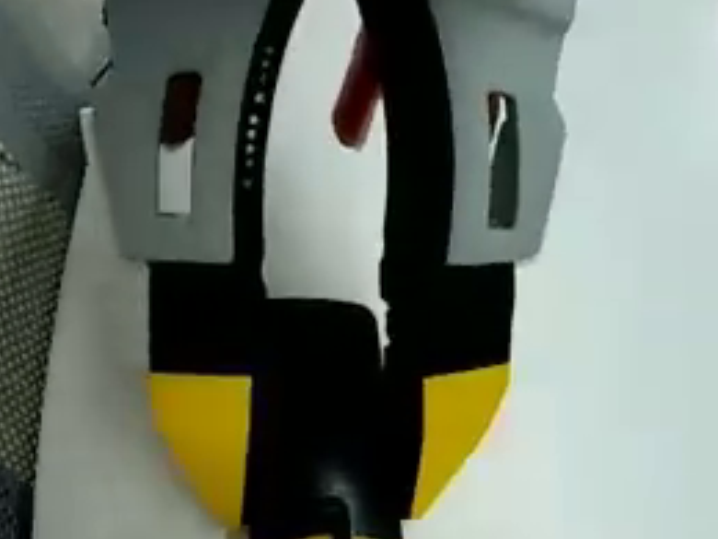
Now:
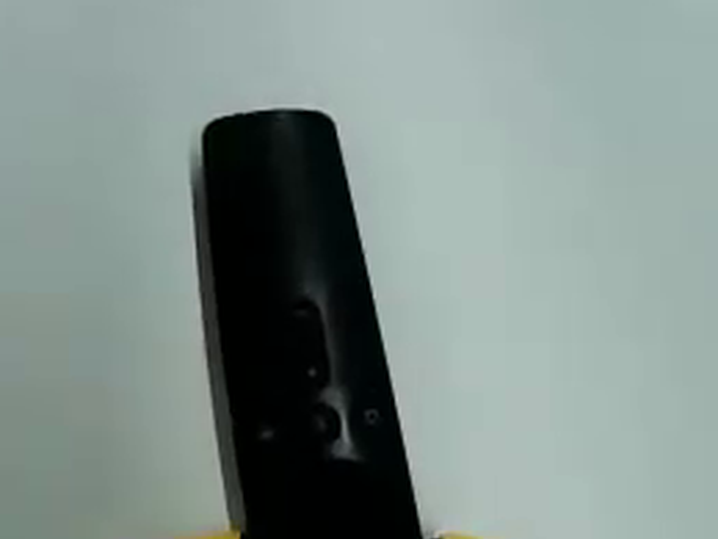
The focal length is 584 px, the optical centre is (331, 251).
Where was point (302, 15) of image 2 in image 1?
out of view
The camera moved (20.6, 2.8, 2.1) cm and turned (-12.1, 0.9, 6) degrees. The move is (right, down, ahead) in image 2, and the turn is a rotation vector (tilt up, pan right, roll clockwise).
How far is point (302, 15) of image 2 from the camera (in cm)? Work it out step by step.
Same point in image 1: out of view, so can't triangulate
Depth by eye: about 19.2 cm
